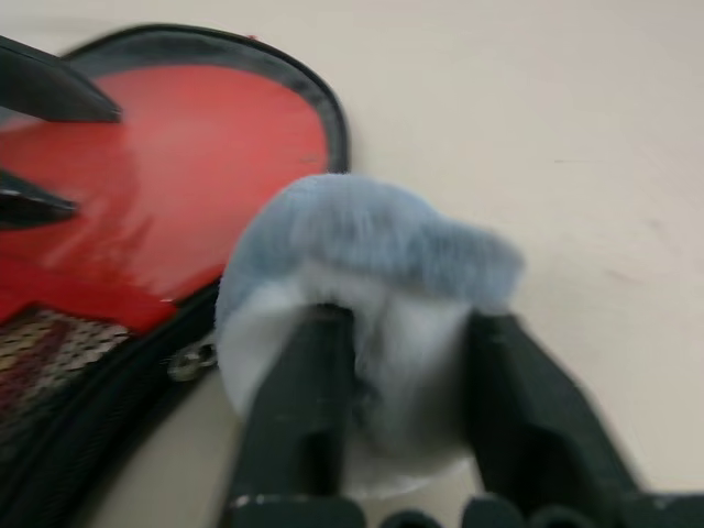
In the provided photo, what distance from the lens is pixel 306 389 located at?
63 millimetres

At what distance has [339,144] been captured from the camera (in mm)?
180

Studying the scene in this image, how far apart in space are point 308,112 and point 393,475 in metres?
0.155

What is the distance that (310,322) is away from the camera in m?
0.076

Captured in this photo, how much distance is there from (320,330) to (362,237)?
1.8 centimetres

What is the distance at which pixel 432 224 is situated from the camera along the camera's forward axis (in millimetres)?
77

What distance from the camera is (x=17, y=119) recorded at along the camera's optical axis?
0.173 m

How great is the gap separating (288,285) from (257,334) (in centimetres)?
1.3

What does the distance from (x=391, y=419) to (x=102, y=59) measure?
214mm

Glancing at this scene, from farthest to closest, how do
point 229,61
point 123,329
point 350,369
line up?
point 229,61
point 123,329
point 350,369

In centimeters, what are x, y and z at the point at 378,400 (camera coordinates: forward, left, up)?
(7.6, -0.6, -2.4)

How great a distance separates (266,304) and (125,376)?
5.7 centimetres

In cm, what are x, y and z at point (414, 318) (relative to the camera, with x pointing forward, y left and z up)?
(7.4, -1.2, -0.9)

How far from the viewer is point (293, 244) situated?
0.083 m

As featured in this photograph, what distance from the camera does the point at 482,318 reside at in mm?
75

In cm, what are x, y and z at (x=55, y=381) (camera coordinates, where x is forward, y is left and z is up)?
(11.2, 7.6, -3.1)

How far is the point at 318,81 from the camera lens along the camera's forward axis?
0.674ft

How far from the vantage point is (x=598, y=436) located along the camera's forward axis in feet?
0.199

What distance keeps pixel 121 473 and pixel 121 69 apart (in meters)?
0.174

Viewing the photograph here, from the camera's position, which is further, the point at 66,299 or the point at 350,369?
the point at 66,299

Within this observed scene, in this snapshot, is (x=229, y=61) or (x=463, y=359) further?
(x=229, y=61)

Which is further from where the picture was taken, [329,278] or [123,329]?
[123,329]

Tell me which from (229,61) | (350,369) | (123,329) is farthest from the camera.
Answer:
(229,61)
